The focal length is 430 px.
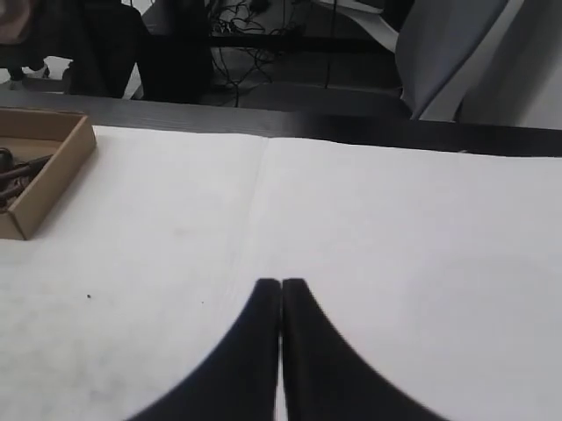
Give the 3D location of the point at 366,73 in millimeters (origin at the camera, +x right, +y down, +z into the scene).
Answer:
(386, -532, 1940)

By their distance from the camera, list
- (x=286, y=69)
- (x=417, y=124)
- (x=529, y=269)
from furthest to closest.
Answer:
(x=286, y=69), (x=417, y=124), (x=529, y=269)

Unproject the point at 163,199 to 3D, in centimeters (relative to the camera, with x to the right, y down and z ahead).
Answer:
(-12.1, 0.8, 44.7)

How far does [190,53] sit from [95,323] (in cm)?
164.6

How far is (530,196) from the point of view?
0.439 m

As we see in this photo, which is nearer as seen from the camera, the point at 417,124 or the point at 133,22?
the point at 417,124

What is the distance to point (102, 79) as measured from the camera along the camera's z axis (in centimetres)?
150.3

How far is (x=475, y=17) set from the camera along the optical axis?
63.1 cm

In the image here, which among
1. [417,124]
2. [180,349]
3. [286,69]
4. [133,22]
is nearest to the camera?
[180,349]

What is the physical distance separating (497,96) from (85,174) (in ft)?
2.367

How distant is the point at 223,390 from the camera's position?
0.221 ft

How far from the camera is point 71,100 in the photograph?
58.8 centimetres

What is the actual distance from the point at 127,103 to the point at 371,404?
583 millimetres

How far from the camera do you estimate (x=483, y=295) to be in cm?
35.9

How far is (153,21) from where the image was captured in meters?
1.658

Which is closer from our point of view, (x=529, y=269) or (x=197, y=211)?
(x=529, y=269)

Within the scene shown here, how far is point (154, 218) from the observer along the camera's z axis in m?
0.427

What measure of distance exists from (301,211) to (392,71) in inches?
66.16

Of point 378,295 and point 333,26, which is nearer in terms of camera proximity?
point 378,295

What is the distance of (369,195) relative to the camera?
446 mm

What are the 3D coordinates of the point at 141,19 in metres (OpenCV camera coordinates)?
(-0.483, -0.599, 1.513)

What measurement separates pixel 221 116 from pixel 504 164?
338 mm

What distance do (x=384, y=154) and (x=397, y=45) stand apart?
0.653 metres
